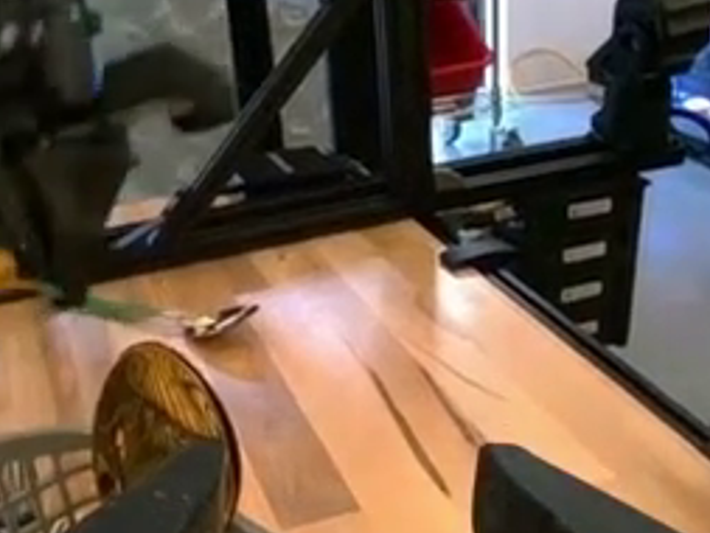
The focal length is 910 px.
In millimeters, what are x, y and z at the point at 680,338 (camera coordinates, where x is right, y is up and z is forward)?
(715, -162, 2079)

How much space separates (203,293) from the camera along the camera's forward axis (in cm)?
76.3

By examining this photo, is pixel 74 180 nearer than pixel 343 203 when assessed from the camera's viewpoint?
Yes

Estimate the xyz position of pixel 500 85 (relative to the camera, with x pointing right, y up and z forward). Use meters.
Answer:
(0.554, 0.695, 3.649)

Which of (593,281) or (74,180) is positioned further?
(593,281)

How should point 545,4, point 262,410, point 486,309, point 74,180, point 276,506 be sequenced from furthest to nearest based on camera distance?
1. point 545,4
2. point 486,309
3. point 262,410
4. point 276,506
5. point 74,180

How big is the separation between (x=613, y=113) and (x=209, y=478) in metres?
0.92

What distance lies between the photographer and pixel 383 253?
81.1cm

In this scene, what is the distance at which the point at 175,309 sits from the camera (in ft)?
2.42

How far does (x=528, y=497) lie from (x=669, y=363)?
2022mm

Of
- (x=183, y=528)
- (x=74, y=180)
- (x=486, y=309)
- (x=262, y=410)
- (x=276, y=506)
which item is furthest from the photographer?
(x=486, y=309)

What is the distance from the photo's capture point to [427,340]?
66.5 centimetres

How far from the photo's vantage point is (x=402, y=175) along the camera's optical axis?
34.38 inches

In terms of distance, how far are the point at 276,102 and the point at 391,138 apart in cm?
13.4

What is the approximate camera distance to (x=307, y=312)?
0.72 m

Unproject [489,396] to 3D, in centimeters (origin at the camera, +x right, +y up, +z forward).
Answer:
(8.5, -8.4, 58.9)

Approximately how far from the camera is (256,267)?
80.4 cm

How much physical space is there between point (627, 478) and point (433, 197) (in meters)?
0.43

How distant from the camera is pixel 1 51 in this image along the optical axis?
0.39 m

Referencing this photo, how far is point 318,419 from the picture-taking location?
58.0 cm

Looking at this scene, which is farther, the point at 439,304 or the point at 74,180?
the point at 439,304

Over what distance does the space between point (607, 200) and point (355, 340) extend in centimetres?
39.3

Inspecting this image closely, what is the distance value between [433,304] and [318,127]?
1.139 ft
